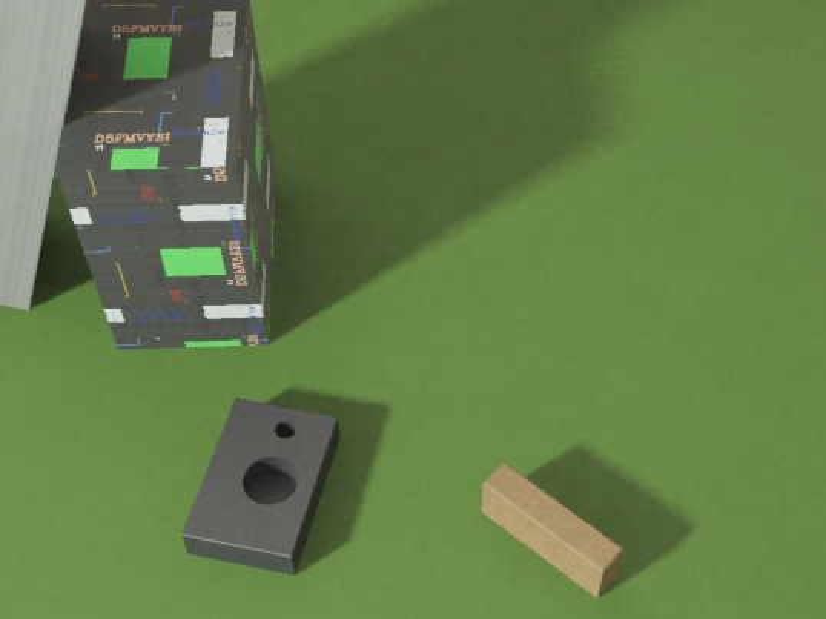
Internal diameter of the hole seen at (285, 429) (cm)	1
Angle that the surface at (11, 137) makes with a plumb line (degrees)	0
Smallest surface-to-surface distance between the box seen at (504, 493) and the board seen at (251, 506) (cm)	7
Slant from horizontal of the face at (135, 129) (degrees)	0
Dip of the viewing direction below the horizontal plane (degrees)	52
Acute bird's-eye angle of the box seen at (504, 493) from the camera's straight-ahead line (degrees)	47
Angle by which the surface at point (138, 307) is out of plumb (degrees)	0
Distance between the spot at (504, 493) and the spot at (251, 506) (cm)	11
